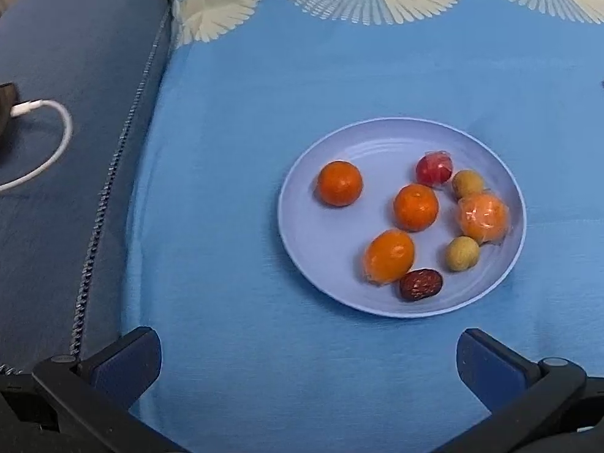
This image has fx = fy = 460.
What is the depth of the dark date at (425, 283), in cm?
35.0
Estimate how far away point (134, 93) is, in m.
0.458
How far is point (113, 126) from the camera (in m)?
0.408
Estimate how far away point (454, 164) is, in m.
0.395
